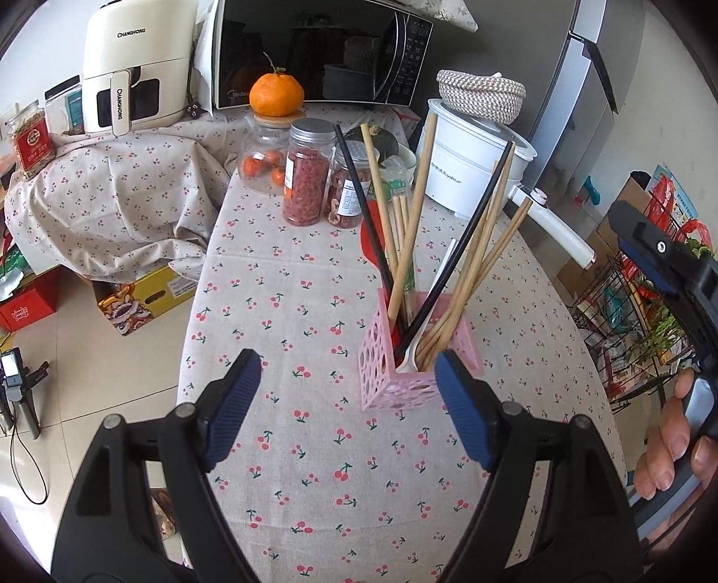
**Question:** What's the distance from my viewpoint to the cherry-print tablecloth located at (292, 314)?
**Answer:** 299 millimetres.

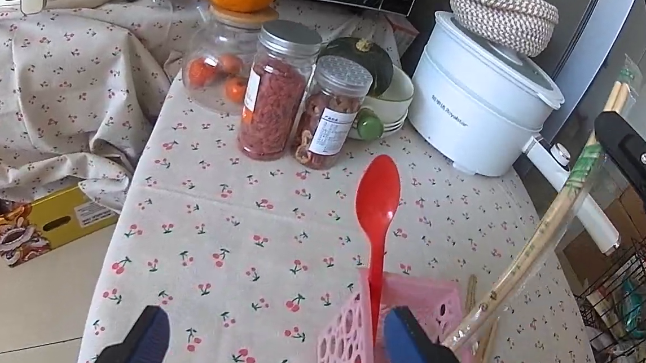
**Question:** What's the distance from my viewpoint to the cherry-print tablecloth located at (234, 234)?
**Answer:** 314 millimetres.

